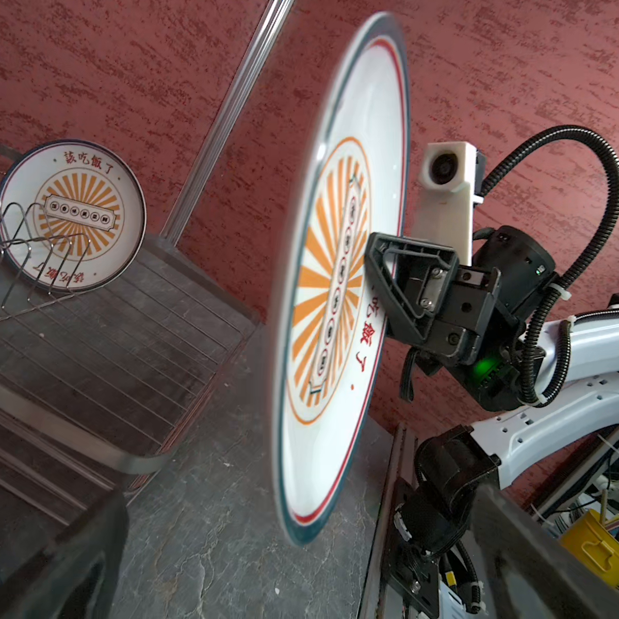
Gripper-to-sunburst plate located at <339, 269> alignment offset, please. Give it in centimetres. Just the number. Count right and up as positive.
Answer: +2.0, +3.2
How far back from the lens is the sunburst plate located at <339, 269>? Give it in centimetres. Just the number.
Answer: 15.7
